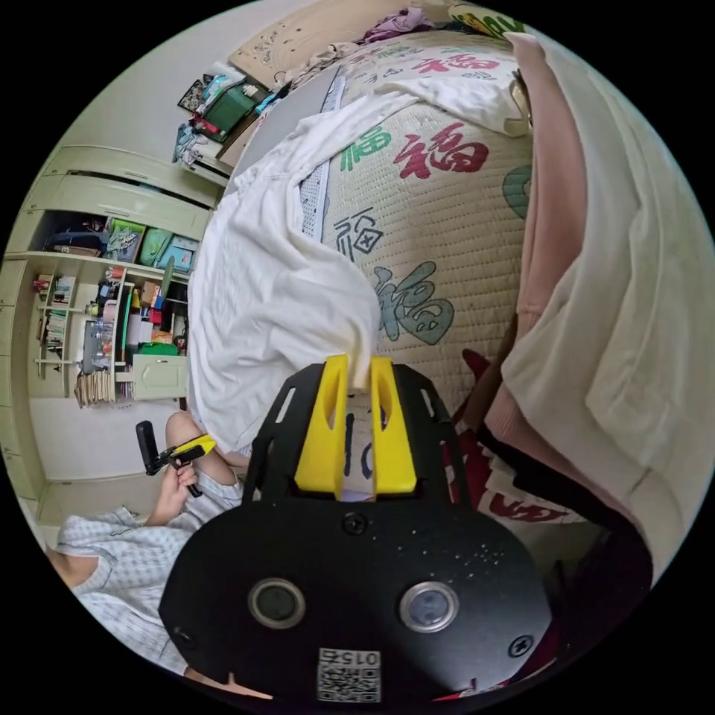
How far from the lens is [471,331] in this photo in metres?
0.164

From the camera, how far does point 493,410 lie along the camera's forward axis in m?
0.110

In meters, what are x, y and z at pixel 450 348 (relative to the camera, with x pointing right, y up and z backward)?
(0.078, 0.015, -0.172)

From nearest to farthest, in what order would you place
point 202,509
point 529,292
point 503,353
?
point 529,292, point 503,353, point 202,509

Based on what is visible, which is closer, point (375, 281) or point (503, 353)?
point (503, 353)

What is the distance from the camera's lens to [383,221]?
0.666 ft

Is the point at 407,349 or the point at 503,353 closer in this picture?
the point at 503,353

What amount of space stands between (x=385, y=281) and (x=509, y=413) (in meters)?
0.162

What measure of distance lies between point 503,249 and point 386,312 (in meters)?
0.128

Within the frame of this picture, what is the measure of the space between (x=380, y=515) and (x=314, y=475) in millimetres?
25

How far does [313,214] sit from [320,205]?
1.9cm

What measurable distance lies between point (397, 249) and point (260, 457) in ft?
0.696

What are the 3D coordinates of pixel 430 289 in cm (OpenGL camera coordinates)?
(6.5, 7.0, -18.0)

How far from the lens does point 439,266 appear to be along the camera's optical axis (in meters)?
0.176

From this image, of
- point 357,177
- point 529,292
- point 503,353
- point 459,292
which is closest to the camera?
point 529,292

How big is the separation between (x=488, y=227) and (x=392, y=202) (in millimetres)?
111

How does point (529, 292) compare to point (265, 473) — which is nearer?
point (265, 473)

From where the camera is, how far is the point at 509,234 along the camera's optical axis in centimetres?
14.0

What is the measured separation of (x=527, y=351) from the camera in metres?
0.080

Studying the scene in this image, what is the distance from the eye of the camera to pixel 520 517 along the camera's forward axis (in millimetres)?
140

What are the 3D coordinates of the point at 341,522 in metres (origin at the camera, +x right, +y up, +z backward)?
(-0.005, -0.041, -0.045)

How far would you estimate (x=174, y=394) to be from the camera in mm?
1638

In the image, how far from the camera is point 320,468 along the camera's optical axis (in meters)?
0.064
